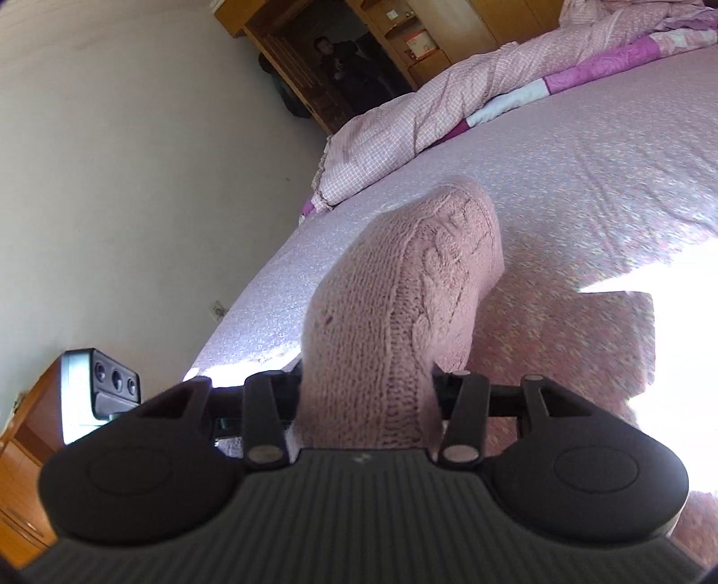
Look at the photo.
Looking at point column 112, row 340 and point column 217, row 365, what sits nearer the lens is point column 217, row 365.
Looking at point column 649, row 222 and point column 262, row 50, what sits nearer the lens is point column 649, row 222.
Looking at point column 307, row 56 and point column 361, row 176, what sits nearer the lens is point column 361, row 176.
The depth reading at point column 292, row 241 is 42.7 in.
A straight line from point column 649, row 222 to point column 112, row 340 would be 75.0 in long.
